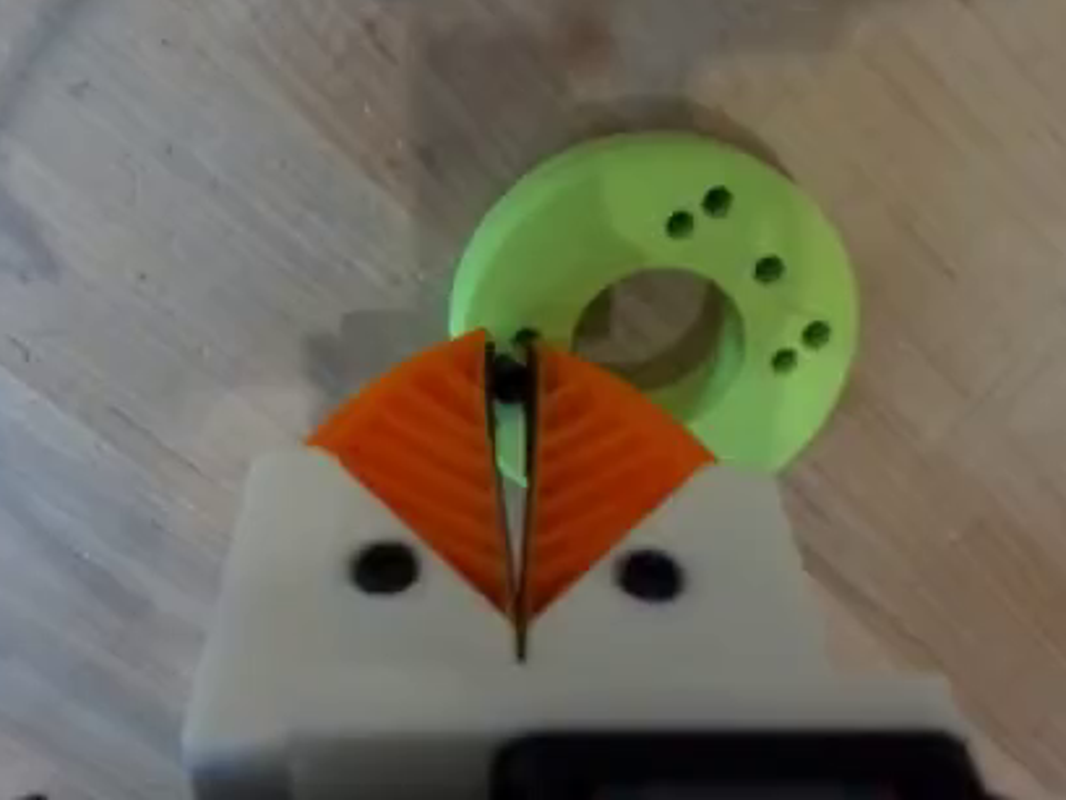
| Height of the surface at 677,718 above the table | 6 in |
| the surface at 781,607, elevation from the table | 5 in |
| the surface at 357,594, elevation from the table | 5 in |
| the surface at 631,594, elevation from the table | 5 in |
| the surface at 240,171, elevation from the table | 0 in |
